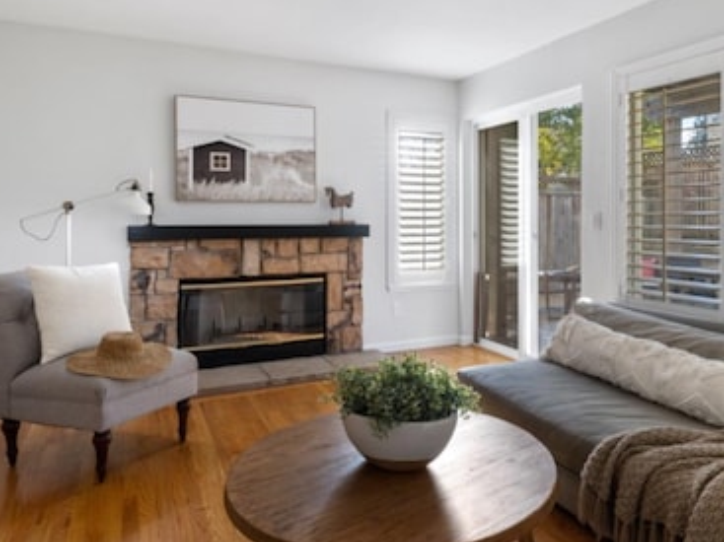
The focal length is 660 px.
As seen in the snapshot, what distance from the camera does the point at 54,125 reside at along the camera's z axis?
4.72 metres

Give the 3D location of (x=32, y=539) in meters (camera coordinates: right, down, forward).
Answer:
(-1.19, 0.99, 2.53)

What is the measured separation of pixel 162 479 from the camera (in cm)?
305

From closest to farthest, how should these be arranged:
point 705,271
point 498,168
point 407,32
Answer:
point 705,271, point 407,32, point 498,168

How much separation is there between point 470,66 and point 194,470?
3804 millimetres

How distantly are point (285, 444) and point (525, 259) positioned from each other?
141 inches

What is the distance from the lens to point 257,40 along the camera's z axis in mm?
4816

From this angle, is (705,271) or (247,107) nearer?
(705,271)

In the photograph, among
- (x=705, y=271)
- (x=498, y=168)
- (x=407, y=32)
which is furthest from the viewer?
(x=498, y=168)

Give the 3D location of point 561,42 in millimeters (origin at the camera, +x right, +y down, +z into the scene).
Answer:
(1389, -1581, 4489)

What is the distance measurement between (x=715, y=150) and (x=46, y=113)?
418 cm

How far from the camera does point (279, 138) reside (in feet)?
17.3

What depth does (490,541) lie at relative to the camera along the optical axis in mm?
1430

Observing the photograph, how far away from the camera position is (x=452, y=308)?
594 cm

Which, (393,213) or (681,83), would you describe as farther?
(393,213)

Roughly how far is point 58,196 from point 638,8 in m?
3.91

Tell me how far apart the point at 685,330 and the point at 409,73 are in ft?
11.7

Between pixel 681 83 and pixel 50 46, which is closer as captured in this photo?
pixel 681 83

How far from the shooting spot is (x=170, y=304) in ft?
16.3

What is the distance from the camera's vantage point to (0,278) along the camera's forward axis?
11.3 feet

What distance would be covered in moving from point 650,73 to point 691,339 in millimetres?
1692

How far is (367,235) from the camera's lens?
217 inches

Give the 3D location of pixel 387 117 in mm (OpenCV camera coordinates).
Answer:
(239, -1297, 5647)
